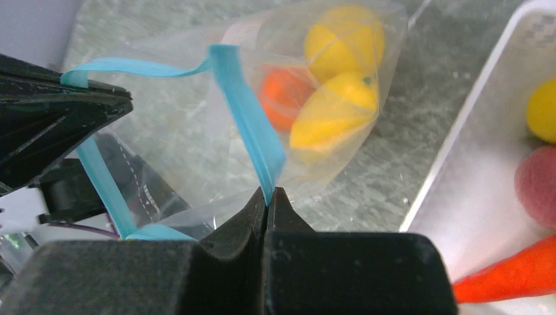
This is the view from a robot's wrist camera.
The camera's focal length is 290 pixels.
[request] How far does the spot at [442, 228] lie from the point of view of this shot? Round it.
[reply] About 0.32 m.
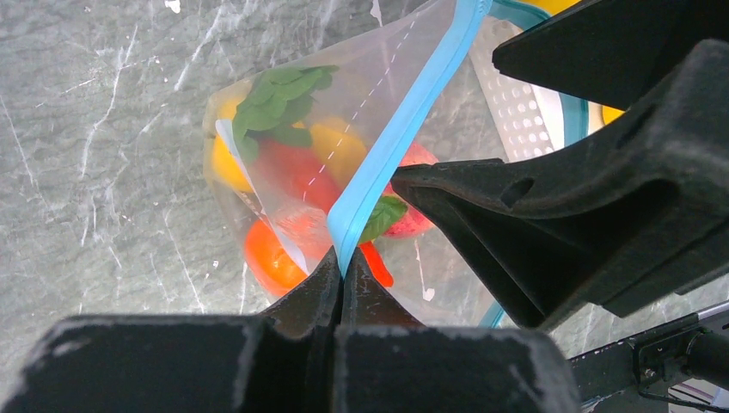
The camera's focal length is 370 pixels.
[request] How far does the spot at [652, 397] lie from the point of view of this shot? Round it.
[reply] About 0.48 m.
